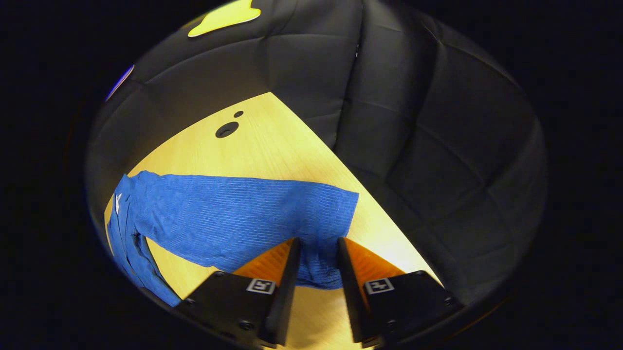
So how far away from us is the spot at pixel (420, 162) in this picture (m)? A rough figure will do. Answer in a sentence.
Relative to the camera, the spot at pixel (420, 162) sits at a depth of 0.46 m.
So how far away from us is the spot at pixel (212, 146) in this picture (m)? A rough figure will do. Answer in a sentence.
Relative to the camera, the spot at pixel (212, 146) sits at a depth of 0.23 m.
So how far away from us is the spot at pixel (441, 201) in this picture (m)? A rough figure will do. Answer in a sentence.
Relative to the camera, the spot at pixel (441, 201) sits at a depth of 0.42 m.
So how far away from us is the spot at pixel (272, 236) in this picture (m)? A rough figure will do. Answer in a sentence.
Relative to the camera, the spot at pixel (272, 236) sits at a depth of 0.15 m.
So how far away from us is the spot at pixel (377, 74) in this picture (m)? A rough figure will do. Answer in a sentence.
Relative to the camera, the spot at pixel (377, 74) sits at a depth of 0.40 m.
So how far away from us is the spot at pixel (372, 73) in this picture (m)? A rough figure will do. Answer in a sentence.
Relative to the camera, the spot at pixel (372, 73) sits at a depth of 0.41 m.
